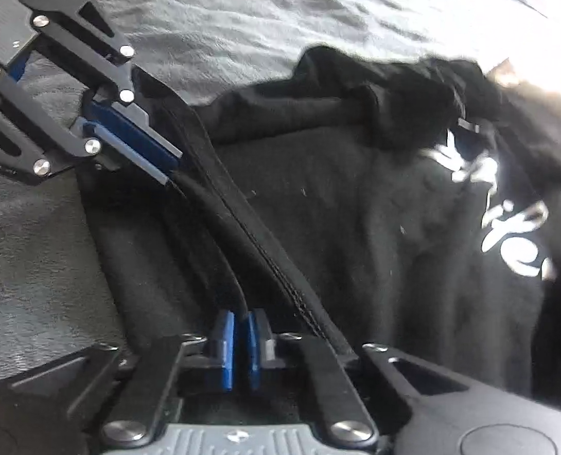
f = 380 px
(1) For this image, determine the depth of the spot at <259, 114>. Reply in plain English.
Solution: It's roughly 25.0 cm from the lens.
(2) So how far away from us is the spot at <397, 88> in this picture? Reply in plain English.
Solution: 27.4 cm, roughly.
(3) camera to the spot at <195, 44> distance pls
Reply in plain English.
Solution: Depth: 34.2 cm.
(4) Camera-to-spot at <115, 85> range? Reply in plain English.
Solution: Somewhere near 18.0 cm.
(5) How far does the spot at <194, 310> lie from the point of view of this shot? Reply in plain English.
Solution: Looks like 15.4 cm.
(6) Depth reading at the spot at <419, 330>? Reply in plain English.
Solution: It's about 18.2 cm away.
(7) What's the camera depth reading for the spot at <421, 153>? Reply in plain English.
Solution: 26.6 cm or so.
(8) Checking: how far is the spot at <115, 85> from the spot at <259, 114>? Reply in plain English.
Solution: It's about 10.1 cm.
